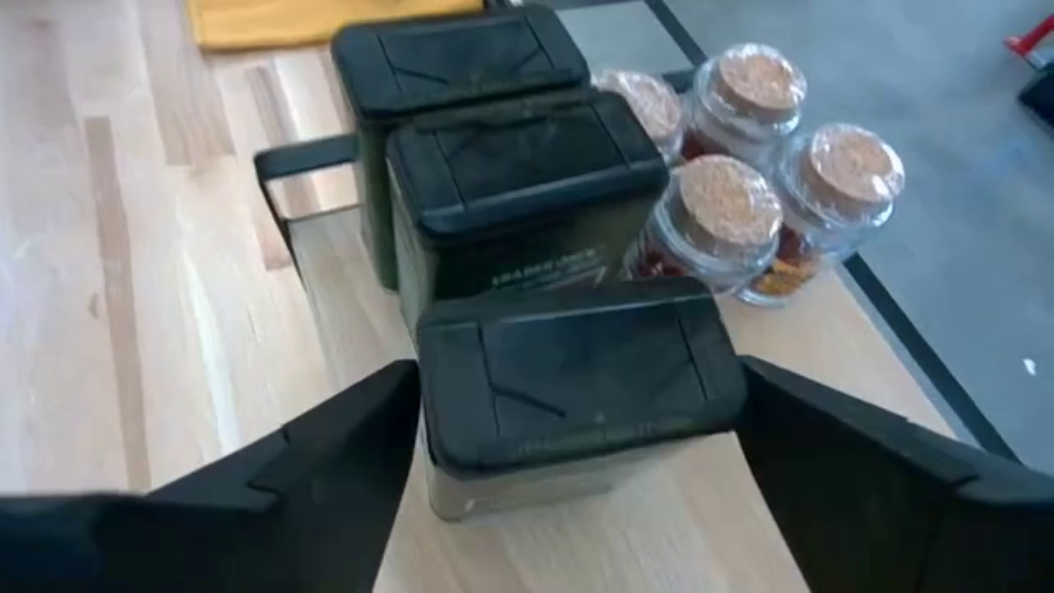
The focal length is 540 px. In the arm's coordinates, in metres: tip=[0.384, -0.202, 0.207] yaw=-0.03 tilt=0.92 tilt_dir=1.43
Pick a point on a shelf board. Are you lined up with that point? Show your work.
Shelf board: pixel (692, 527)
Going straight down, the gripper lands at: (577, 387)
Gap right in the image: about 0.050 m
Gap up in the image: about -0.017 m
Image right, in the arm's axes = (cos(yaw), sin(yaw)) = (cos(-0.03), sin(-0.03)) = (1.000, -0.030)
Image up, in the arm's axes = (-sin(yaw), cos(yaw)) = (0.030, 1.000)
Move = gap right * image right + gap up * image up = 0.050 * (1.000, -0.030) + (-0.017) * (0.030, 1.000) = (0.049, -0.019) m
Target = tip + move = (0.384, -0.202) + (0.049, -0.019) = (0.433, -0.221) m
Length of the move = sqrt(0.049^2 + (-0.019)^2) = 0.053 m
Lined up (within 0.02 m)? 0.053 >= 0.02, so no
